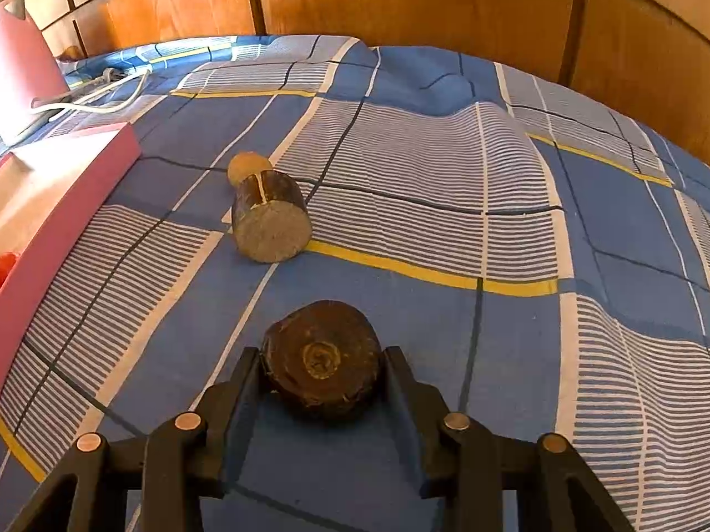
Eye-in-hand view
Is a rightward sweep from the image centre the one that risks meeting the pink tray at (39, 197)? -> No
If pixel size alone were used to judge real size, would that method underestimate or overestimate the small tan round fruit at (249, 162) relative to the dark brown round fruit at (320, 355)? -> Underestimate
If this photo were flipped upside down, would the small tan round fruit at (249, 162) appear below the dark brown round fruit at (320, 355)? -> Yes
